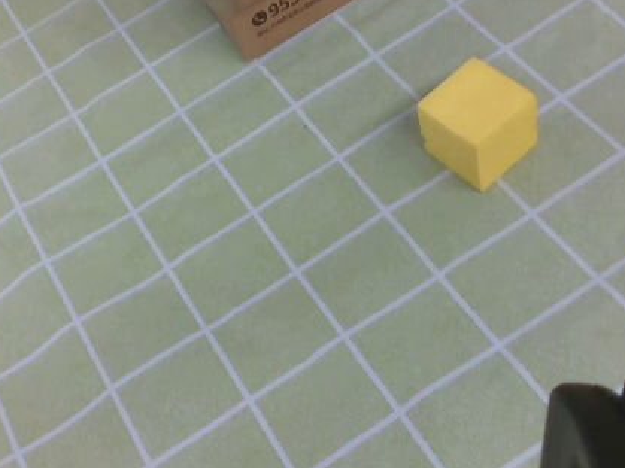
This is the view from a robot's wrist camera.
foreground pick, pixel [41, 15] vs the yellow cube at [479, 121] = yellow cube at [479, 121]
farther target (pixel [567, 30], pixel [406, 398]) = pixel [567, 30]
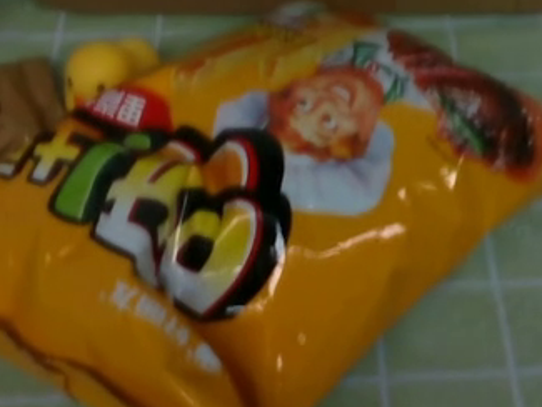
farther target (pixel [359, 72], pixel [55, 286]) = pixel [359, 72]
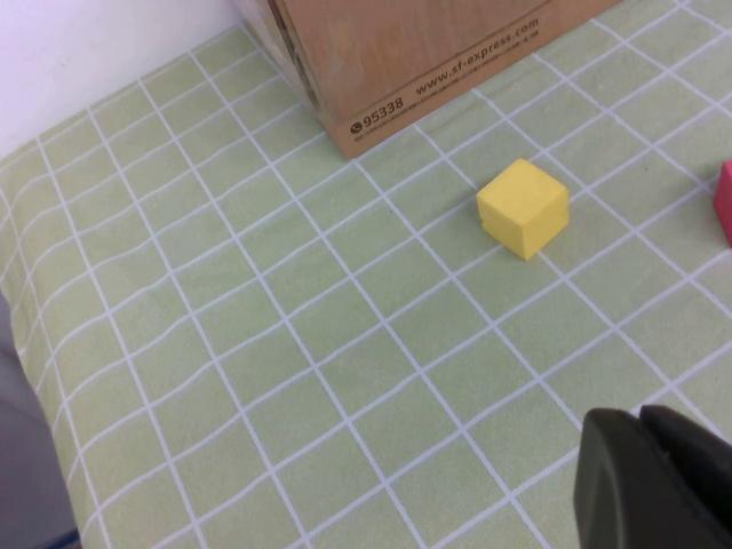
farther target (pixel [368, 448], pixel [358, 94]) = pixel [358, 94]
